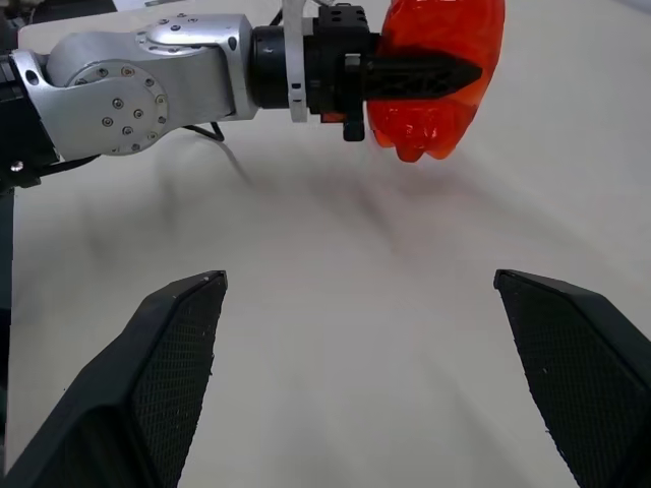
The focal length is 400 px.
**Tell me by how much the surface at 322,73 is farther from the camera than the surface at 118,376. Use a full sentence.**
The distance from the camera to the surface at 322,73 exceeds that to the surface at 118,376 by 17.2 centimetres.

**Need depth of the surface at 63,309 from the camera. Use a full sentence.**
The camera depth at the surface at 63,309 is 25.9 centimetres.

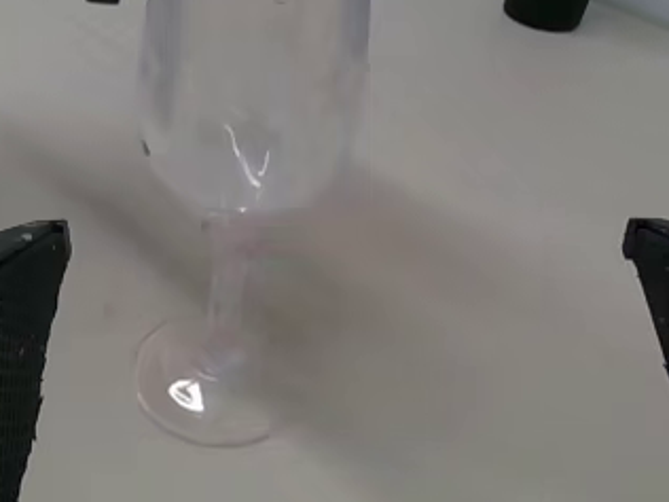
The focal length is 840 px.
**Tell me by how much the surface at 667,22 is farther from the camera than the surface at 365,323. Use a full sentence.**
The distance from the camera to the surface at 667,22 exceeds that to the surface at 365,323 by 29.6 centimetres.

**Need depth of the surface at 358,37 from the camera. Use a full sentence.**
The camera depth at the surface at 358,37 is 25.1 centimetres.

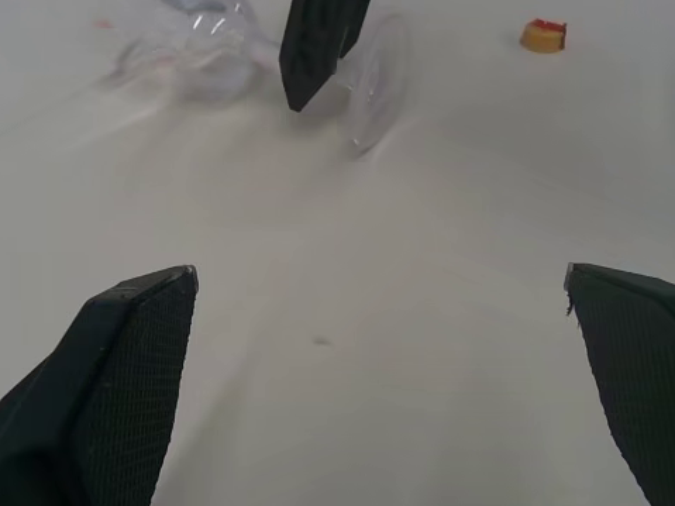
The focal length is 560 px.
**Need depth of the surface at 93,92 from the camera. Use a full sentence.**
The camera depth at the surface at 93,92 is 31.6 centimetres.

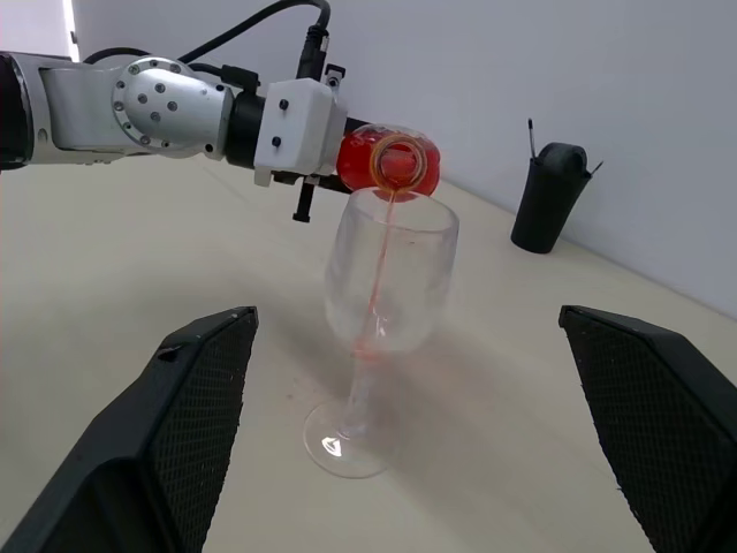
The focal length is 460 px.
**Need depth of the surface at 495,409 from the camera. Use a full sentence.**
The camera depth at the surface at 495,409 is 36.6 centimetres.

